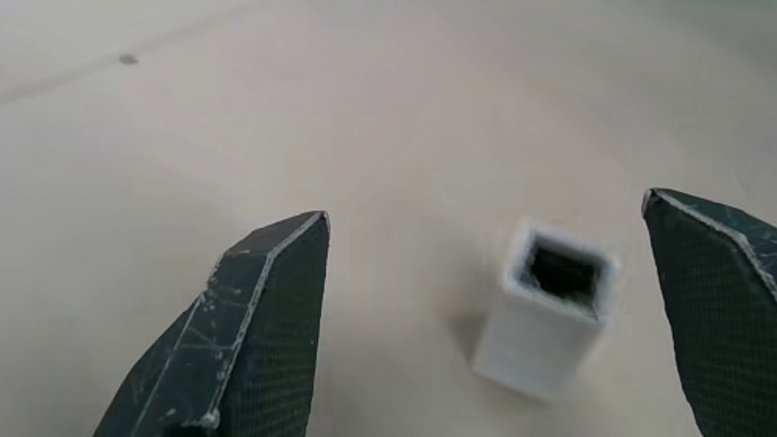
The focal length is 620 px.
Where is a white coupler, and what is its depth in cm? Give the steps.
Position in the image: (548, 312)
Edge pixels: (496, 298), (599, 334)
Size in pixels = √((599 − 496)² + (334 − 298)²) = 109 px
Real size ≈ 1.9 cm
Distance = focal length × real size ÷ size in pixels = 620 × 1.9 ÷ 109 = 10.8 cm
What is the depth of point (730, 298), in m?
0.07
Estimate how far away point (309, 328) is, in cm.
8.9
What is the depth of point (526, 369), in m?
0.12
